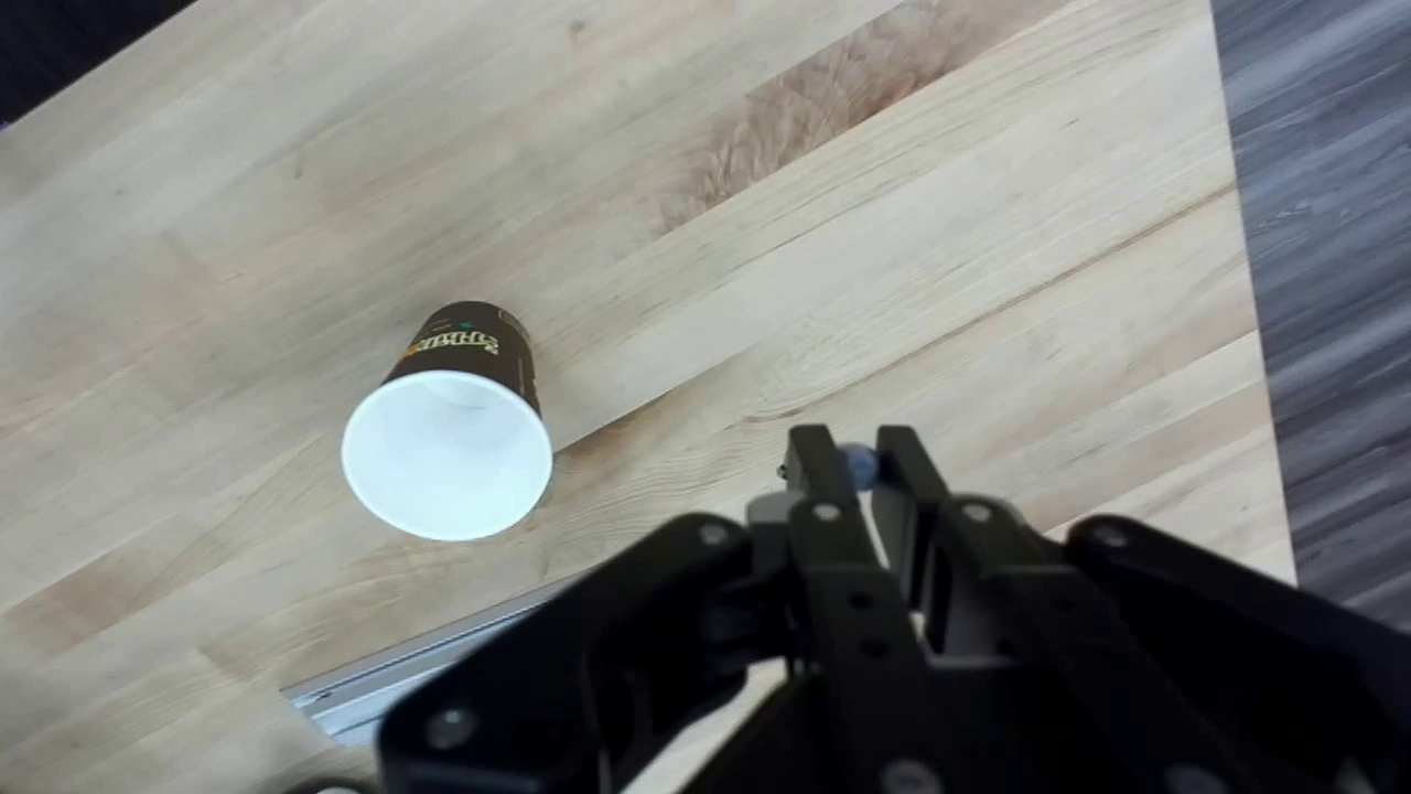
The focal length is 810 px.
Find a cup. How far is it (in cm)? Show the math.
Position in the image: (450, 451)
Edges: (389, 372), (542, 494)
Size in pixels = √((542 − 389)² + (494 − 372)²) = 196 px
Real size ≈ 8.6 cm
Depth = focal length × real size / size in pixels = 810 × 8.6 / 196 = 35.5 cm
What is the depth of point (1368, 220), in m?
1.530
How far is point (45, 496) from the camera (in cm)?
45.3
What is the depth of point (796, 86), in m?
0.403
